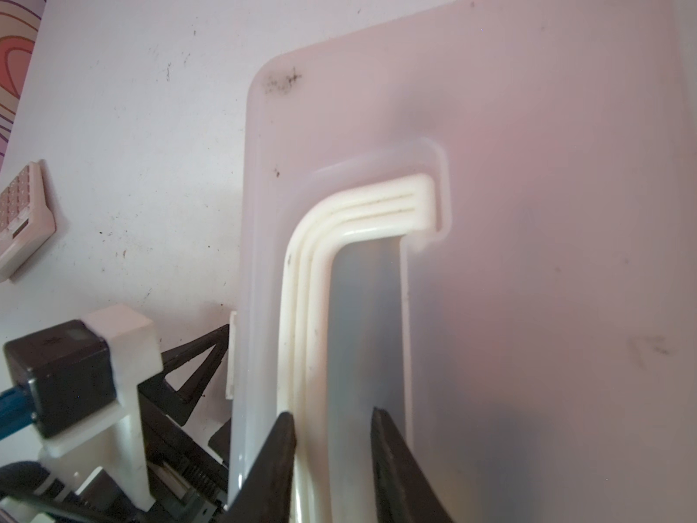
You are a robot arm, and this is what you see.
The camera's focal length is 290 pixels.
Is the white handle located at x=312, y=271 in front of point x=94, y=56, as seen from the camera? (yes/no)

Yes.

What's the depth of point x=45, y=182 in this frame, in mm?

Around 365 mm.

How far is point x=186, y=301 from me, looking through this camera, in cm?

Around 27.1 cm.

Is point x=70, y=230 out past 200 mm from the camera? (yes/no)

Yes.

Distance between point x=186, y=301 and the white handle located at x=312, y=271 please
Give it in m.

Around 0.224 m.

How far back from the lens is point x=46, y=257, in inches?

Around 13.5 in.

